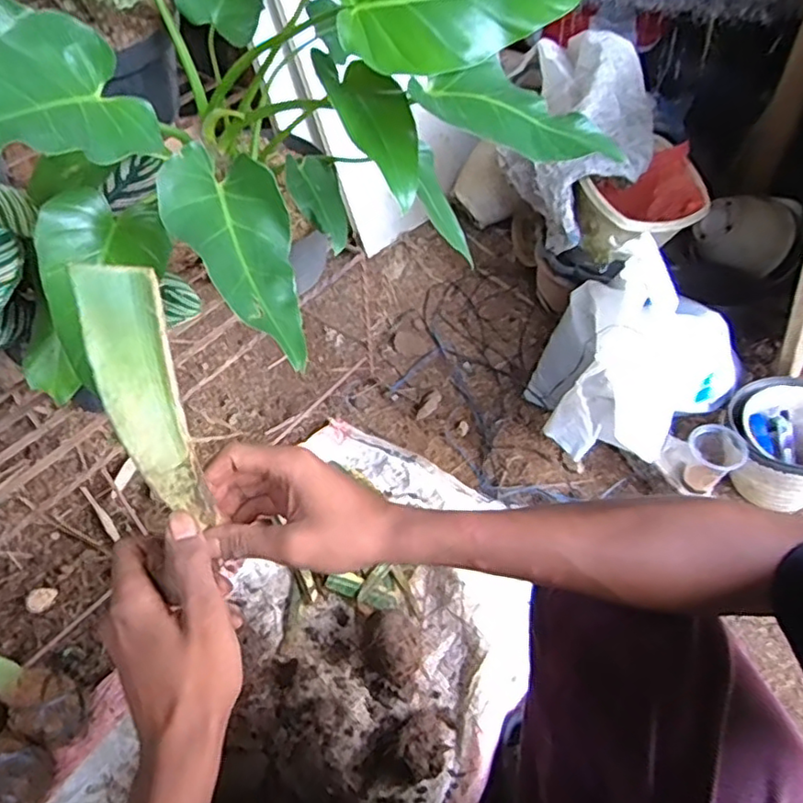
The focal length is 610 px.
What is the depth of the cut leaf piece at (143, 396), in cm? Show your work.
Opposite edges: (108, 266), (172, 510)
True span ≈ 14.0 cm
Span in the image = √((172 − 108)² + (510 − 266)²) = 252 px
Depth = focal length × true span / span in the image = 610 × 14.0 / 252 = 33.9 cm
